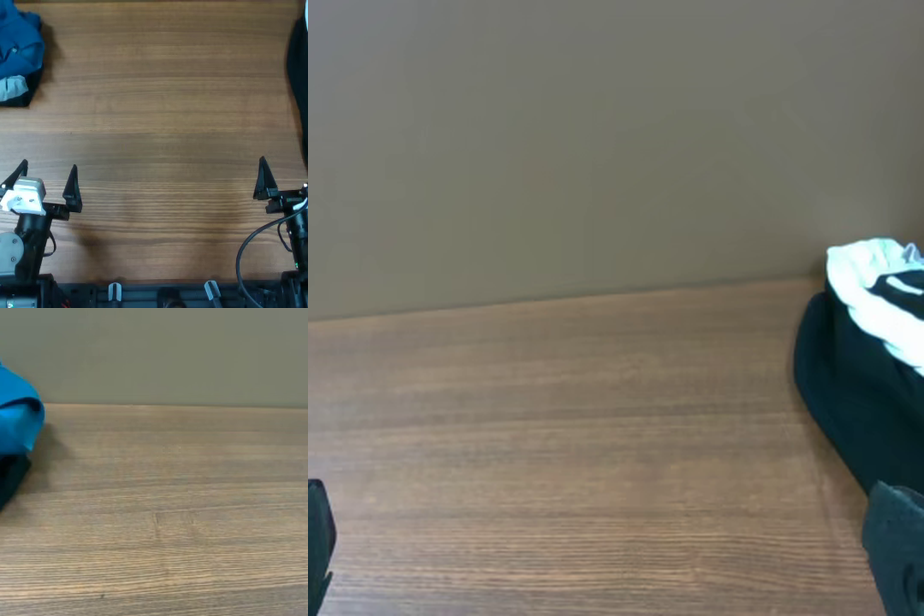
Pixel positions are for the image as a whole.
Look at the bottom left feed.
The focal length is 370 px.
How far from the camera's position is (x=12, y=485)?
39.2 centimetres

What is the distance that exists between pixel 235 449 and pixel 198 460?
6.9 cm

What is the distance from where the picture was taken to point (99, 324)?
0.544 m

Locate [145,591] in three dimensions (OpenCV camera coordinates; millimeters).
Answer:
(-7, 106, 310)

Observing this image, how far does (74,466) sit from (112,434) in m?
0.097

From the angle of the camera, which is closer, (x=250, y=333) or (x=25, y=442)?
(x=25, y=442)

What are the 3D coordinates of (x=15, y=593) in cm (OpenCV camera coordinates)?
(-10.9, 10.3, 29.5)

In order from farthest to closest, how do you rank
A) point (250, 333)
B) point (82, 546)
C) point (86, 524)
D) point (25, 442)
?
point (250, 333) → point (25, 442) → point (86, 524) → point (82, 546)

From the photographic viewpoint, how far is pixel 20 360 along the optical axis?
560mm

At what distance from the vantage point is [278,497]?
0.436 metres

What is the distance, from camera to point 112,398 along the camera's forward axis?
61.8 centimetres

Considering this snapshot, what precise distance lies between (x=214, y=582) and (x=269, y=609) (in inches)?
1.89

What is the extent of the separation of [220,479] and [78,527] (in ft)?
0.609

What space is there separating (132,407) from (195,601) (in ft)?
1.248

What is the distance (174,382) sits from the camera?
24.32 inches

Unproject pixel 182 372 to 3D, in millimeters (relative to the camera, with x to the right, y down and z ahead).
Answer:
(47, -148, 609)

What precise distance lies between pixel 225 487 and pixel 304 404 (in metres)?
0.335

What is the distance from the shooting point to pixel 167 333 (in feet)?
1.860

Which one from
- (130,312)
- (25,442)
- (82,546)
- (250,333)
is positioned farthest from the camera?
(250,333)

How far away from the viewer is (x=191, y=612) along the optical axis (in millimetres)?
296

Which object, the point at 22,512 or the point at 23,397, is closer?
the point at 22,512

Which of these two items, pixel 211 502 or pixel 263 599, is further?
pixel 211 502

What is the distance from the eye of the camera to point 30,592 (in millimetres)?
297
